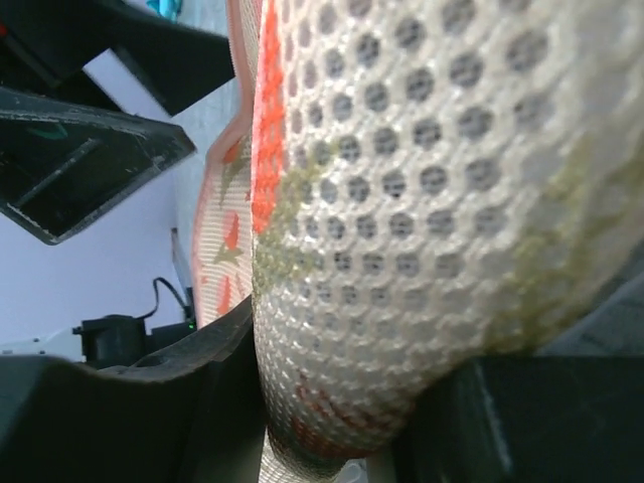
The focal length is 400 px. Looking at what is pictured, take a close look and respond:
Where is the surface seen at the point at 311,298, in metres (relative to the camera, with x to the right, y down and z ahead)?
(-0.003, 0.009, 0.062)

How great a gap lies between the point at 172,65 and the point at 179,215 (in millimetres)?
466

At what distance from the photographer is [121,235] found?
71.9 cm

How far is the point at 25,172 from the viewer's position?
0.552 ft

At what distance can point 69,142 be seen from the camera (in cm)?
15.7

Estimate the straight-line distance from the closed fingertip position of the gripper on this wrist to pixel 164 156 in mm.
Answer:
81

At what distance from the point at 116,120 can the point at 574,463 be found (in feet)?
0.560

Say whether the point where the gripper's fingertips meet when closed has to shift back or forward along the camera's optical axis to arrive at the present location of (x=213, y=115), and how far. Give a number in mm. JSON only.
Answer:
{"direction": "forward", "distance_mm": 220}

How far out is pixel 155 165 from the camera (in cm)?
16.2

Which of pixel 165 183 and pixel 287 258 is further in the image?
pixel 165 183

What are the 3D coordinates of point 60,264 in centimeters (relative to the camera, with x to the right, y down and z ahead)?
(-47.3, 4.4, 68.9)

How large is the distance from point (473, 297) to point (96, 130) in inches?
6.24

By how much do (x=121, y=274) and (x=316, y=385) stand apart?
789mm

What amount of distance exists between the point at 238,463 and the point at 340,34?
0.087m

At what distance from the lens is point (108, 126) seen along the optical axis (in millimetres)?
151

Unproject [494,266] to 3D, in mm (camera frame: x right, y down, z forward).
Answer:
(20, 3, 48)

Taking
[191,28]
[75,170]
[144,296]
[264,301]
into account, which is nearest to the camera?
[264,301]

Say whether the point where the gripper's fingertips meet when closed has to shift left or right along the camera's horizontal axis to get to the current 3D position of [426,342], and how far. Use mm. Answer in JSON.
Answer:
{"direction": "right", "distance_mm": 19}

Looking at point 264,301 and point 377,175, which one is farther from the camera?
point 264,301

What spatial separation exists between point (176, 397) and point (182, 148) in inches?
4.93

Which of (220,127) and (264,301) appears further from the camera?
(220,127)

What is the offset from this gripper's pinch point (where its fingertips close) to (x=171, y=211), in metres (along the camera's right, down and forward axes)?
(-0.293, -0.070, 0.594)

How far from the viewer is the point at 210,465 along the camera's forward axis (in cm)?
7.0

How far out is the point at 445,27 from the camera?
0.042 m

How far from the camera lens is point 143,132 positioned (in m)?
0.153

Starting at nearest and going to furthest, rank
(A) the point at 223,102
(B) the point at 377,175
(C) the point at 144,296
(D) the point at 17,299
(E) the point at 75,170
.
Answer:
(B) the point at 377,175 → (E) the point at 75,170 → (A) the point at 223,102 → (D) the point at 17,299 → (C) the point at 144,296

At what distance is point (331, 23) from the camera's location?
0.156 feet
